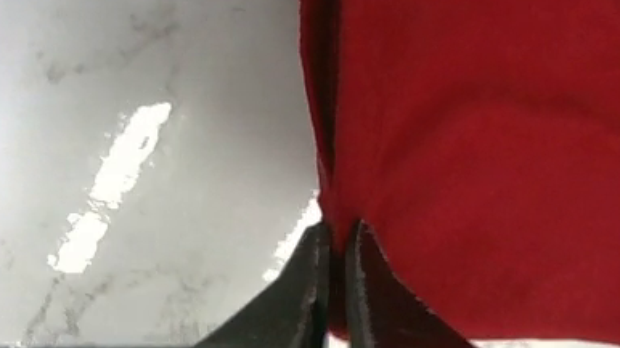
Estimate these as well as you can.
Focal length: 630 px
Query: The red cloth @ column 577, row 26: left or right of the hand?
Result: right
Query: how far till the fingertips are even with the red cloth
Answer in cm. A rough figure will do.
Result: 10 cm
